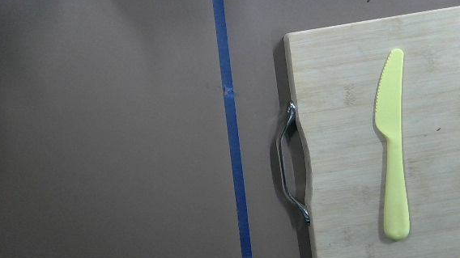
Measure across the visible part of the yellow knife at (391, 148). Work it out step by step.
Real size ≈ 16.6 cm
Edge pixels: (388, 56), (394, 239)
Size in the image = √((394 − 388)² + (239 − 56)²) = 183 px
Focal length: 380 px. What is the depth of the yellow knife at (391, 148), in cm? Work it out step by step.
Depth = focal length × real size ÷ size in the image = 380 × 16.6 ÷ 183 = 34.5 cm
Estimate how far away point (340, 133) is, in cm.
33.5
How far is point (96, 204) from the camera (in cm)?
35.5
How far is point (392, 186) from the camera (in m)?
0.338
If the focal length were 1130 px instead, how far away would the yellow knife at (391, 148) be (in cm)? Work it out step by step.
Depth = focal length × real size ÷ size in the image = 1130 × 16.6 ÷ 183 = 102.5 cm
